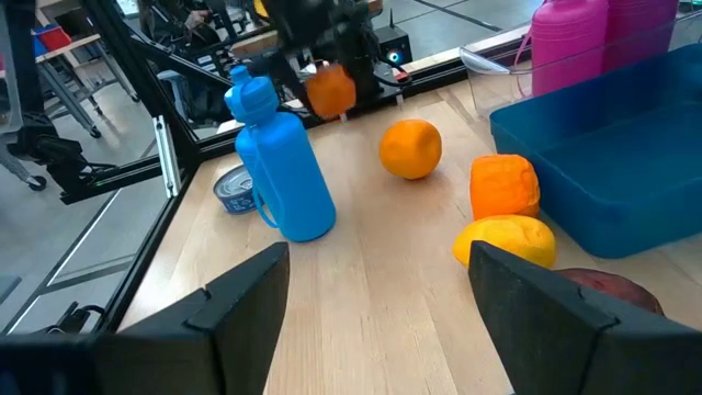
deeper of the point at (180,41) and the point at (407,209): point at (180,41)
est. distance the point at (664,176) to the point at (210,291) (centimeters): 43.0
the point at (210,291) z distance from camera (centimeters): 7.3
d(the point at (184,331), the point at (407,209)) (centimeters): 36.7
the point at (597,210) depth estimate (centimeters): 26.2
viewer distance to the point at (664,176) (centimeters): 34.2
